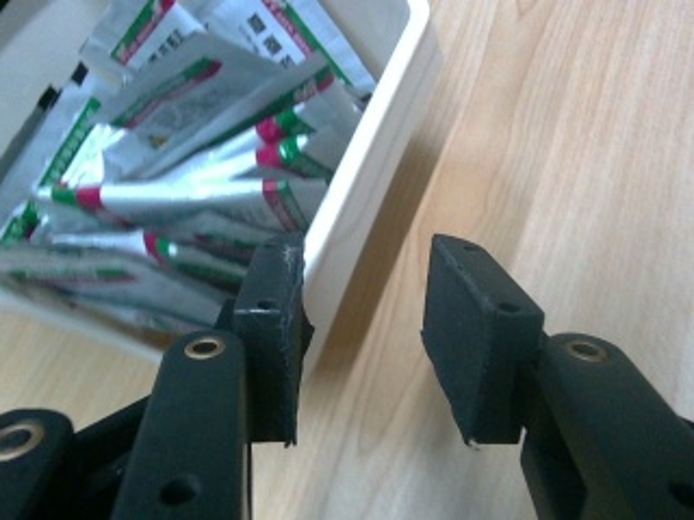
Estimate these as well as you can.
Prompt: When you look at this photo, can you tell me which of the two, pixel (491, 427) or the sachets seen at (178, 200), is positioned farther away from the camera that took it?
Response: sachets seen at (178, 200)

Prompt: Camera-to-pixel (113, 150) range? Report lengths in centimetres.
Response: 17.2

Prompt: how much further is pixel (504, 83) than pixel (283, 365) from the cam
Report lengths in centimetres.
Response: 11.3

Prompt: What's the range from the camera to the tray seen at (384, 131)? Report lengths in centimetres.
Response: 13.5

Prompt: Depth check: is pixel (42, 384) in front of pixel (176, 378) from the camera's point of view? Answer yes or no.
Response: No.

